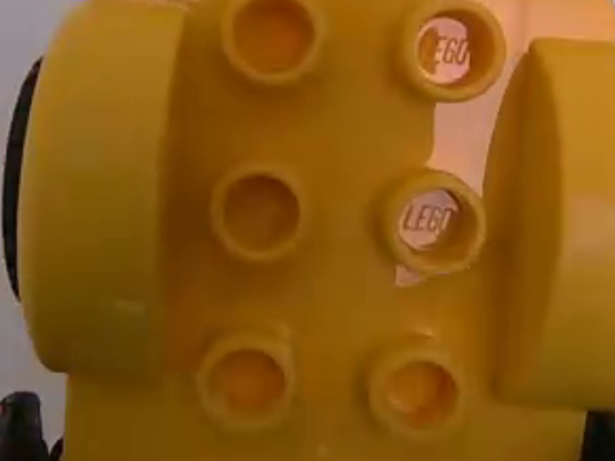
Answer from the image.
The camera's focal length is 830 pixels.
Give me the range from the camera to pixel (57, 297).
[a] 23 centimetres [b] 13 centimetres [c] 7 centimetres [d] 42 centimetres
[c]
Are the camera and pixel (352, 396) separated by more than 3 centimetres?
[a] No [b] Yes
[b]
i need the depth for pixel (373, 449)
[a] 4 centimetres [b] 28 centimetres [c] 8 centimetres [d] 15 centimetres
[c]
